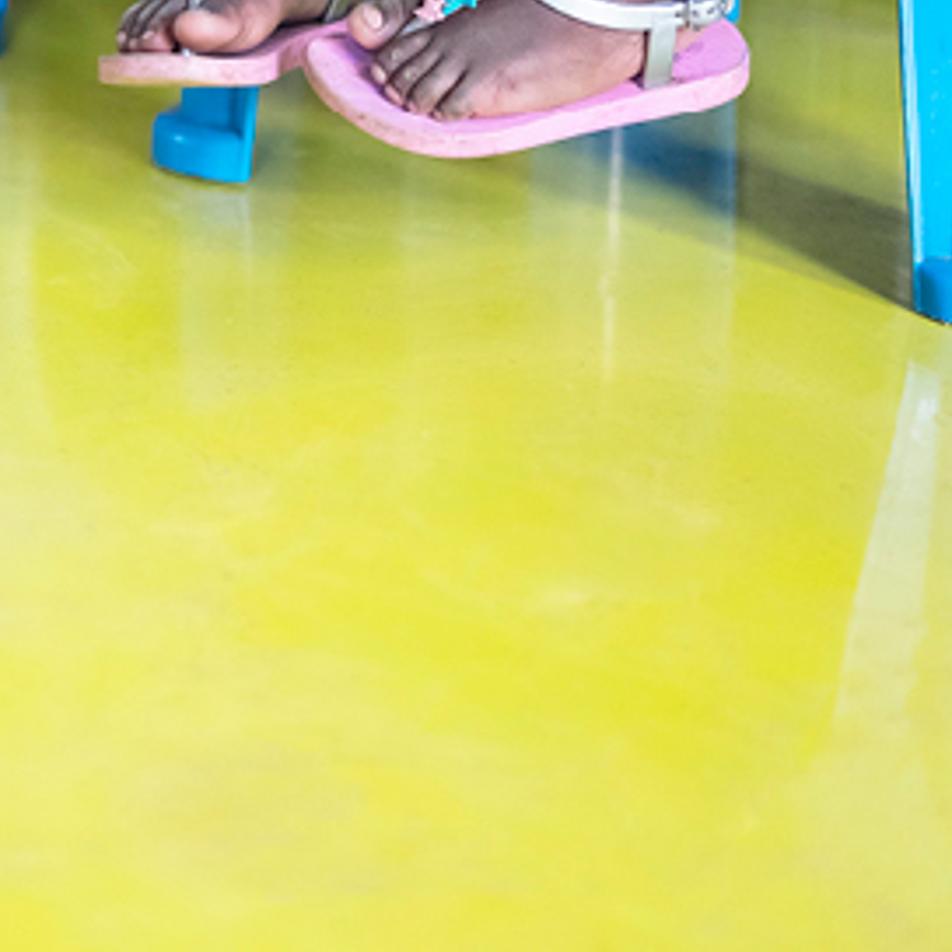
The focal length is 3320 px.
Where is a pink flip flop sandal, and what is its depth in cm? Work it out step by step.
Location: (610, 110)
Edges: (309, 82), (747, 43)
Span in the image = sqrt((747 - 309)^2 + (82 - 43)^2) = 440 px
Physical span ≈ 15.7 cm
Distance from the camera = focal length * physical span / span in the image = 3320 * 15.7 / 440 = 118.5 cm
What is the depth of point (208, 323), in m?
1.16
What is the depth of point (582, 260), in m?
1.22
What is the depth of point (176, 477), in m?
1.06
